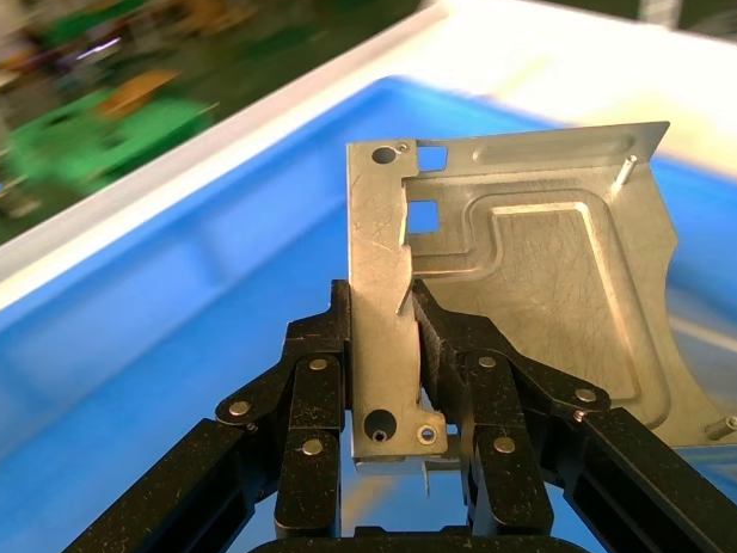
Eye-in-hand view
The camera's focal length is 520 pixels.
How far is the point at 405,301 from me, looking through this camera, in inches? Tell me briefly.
Measured from the camera, the point at 405,301 is 6.3 inches away.
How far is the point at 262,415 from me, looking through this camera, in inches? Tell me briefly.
Measured from the camera, the point at 262,415 is 4.1 inches away.
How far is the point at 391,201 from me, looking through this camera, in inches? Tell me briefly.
Measured from the camera, the point at 391,201 is 7.0 inches away.
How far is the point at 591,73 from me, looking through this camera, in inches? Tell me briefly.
Measured from the camera, the point at 591,73 is 18.9 inches away.
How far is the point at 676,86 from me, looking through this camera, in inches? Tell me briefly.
Measured from the camera, the point at 676,86 is 17.9 inches away.
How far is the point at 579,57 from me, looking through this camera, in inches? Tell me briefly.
Measured from the camera, the point at 579,57 is 19.3 inches away.
